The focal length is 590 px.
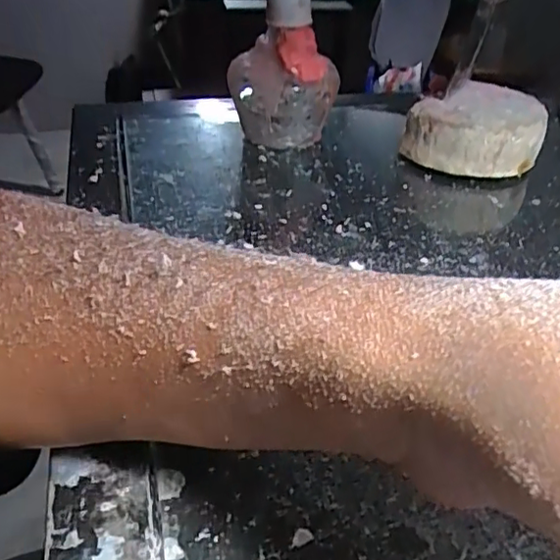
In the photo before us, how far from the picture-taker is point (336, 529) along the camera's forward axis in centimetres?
18.8

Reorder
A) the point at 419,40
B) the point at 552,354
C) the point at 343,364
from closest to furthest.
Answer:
the point at 552,354 < the point at 343,364 < the point at 419,40

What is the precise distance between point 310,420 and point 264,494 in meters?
0.062

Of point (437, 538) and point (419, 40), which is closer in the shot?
point (437, 538)

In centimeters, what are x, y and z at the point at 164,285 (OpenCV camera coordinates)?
(-3.2, 0.2, 16.2)

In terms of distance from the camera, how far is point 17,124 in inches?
76.57

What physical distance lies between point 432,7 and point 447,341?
0.855 m

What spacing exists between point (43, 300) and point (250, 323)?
0.070 metres

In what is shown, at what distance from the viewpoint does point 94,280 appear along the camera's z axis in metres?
0.173

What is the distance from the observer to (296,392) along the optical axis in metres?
0.143

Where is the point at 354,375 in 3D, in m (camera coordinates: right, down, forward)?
(0.017, 0.021, 0.132)

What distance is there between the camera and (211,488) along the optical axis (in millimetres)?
199

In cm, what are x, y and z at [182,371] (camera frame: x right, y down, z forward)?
(-2.6, 2.4, 15.7)

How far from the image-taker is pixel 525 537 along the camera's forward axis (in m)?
0.189

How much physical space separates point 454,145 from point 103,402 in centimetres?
27.5

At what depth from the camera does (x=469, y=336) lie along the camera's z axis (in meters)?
0.122

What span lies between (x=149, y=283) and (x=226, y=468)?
3.00 inches

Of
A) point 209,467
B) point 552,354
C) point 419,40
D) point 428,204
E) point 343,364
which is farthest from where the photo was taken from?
point 419,40

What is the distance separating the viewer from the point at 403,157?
0.399 metres

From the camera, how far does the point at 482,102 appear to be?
374 millimetres

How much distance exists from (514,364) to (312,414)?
5.1cm

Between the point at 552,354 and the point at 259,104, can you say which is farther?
the point at 259,104

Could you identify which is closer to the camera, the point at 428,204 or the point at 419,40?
the point at 428,204
